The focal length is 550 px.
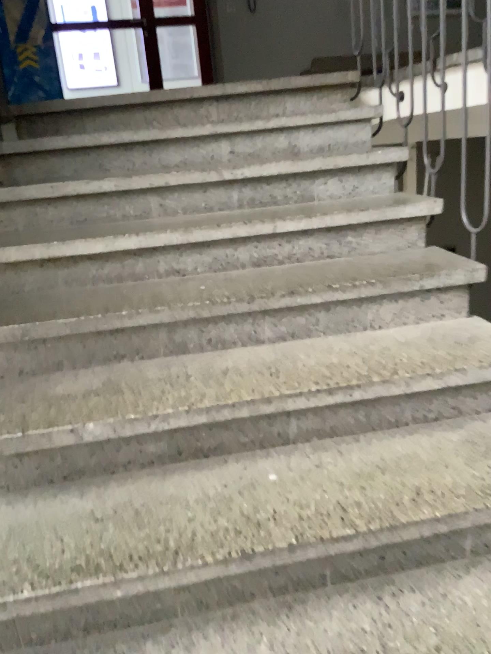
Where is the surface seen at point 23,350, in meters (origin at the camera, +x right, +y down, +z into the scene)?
(-0.61, 0.08, 1.50)

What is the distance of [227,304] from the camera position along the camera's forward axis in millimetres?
1546

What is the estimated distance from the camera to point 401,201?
192 centimetres

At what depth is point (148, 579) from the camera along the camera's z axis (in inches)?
40.5

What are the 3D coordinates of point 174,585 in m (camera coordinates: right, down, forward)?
(-0.14, 0.51, 1.06)

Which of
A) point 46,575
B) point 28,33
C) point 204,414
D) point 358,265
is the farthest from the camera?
point 28,33

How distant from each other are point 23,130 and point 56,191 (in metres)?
0.55

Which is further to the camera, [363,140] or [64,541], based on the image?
[363,140]

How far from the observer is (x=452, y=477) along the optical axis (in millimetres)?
1186

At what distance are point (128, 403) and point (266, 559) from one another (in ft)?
1.63

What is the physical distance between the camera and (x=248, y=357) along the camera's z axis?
152 centimetres

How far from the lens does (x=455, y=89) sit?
5.42ft

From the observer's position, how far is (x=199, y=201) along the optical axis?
79.2 inches

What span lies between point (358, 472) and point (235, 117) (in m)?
1.61

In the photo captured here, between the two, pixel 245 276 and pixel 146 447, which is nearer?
pixel 146 447

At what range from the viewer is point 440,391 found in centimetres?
138

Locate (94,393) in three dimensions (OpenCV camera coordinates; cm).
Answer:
(-38, 19, 139)

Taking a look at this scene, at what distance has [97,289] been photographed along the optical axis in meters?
1.73

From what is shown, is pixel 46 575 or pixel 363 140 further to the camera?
pixel 363 140

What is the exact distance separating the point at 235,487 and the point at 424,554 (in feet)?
1.38

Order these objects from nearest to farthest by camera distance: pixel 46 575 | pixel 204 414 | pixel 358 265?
pixel 46 575 → pixel 204 414 → pixel 358 265

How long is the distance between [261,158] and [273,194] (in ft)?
0.69

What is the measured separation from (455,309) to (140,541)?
1.11 meters
